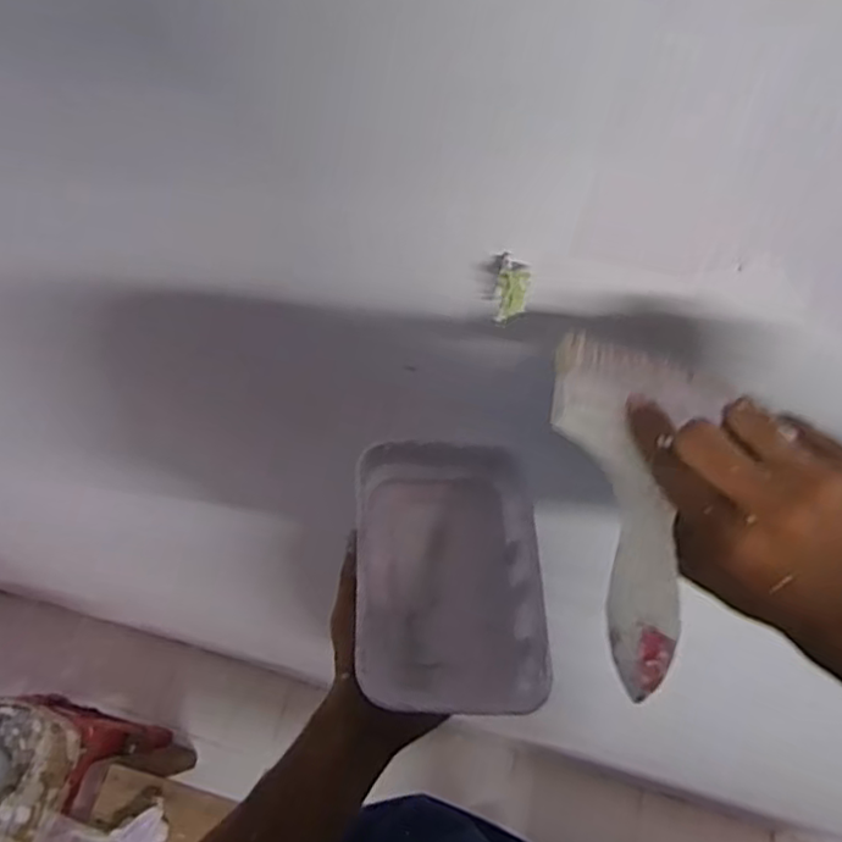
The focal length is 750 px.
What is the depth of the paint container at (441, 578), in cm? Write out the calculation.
Opposite edges: (453, 444), (453, 715)
Physical size across the view ~ 17.8 cm
Size in pixels = 715 - 444 = 271 px
Distance from the camera = focal length * physical size / size in pixels = 750 * 17.8 / 271 = 49.3 cm
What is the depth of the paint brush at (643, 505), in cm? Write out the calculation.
Opposite edges: (704, 374), (631, 700)
Physical size across the view ~ 15.0 cm
Size in pixels = sqrt((704 - 631)**2 + (700 - 374)**2) = 334 px
Distance from the camera = focal length * physical size / size in pixels = 750 * 15.0 / 334 = 33.7 cm
